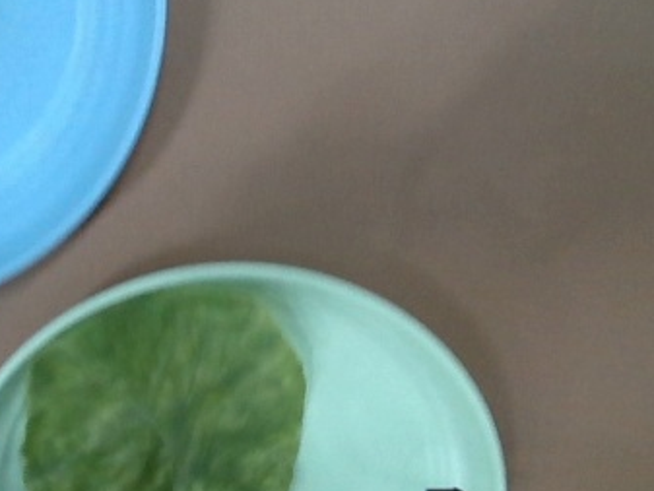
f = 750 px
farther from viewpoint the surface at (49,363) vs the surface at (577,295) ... the surface at (577,295)
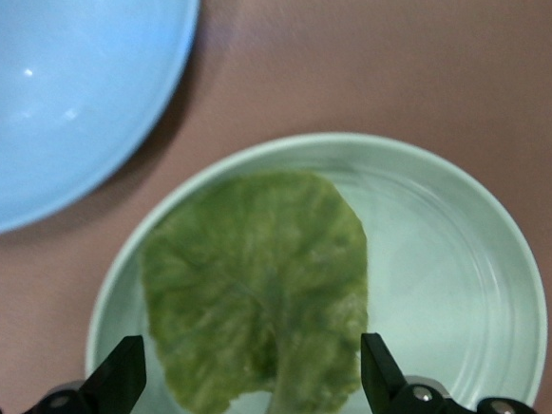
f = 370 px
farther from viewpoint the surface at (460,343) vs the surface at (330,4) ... the surface at (460,343)
